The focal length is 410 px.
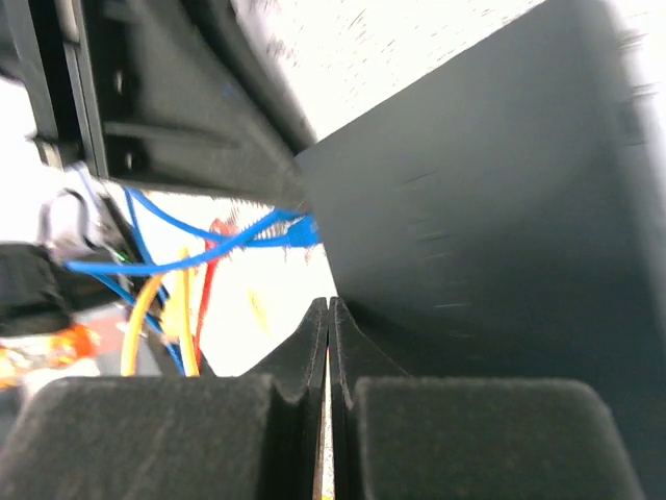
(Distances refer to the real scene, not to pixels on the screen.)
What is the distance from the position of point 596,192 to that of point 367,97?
93mm

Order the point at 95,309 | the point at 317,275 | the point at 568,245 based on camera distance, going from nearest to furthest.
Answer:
the point at 568,245
the point at 317,275
the point at 95,309

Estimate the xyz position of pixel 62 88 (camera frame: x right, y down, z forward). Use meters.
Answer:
(-0.095, -0.059, 0.142)

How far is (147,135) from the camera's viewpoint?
151mm

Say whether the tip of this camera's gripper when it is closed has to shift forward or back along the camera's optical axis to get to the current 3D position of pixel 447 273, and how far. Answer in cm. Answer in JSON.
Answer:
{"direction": "back", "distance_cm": 3.3}

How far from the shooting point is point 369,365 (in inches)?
3.37

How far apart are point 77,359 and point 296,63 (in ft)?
2.164

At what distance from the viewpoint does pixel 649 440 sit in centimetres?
9.1

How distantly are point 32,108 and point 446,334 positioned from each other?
0.161 meters

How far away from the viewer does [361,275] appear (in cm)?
13.9

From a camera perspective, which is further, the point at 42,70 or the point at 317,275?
the point at 317,275

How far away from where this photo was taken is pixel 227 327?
293mm

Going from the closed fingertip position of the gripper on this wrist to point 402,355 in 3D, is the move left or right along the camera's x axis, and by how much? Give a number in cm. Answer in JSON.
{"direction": "right", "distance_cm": 2.4}

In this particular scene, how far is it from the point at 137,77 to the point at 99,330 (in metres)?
0.581

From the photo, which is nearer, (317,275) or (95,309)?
(317,275)

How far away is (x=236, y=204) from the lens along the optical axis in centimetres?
24.3

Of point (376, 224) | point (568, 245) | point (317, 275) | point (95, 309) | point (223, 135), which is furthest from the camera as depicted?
point (95, 309)

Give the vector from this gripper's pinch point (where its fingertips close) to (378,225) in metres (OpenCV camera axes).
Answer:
(0.016, -0.028, -0.019)

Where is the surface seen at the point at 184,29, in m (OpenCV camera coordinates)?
(-0.049, -0.074, 0.133)

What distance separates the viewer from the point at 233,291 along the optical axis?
27.2cm

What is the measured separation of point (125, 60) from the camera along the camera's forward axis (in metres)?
0.143

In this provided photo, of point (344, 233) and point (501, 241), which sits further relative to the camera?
point (344, 233)

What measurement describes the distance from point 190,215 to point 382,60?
197mm

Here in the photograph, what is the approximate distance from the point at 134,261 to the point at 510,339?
0.402 m

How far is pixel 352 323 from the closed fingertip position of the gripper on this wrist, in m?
0.034

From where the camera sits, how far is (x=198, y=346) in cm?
33.9

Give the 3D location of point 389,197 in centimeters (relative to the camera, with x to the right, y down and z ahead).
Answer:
(1.7, -1.7, 12.5)
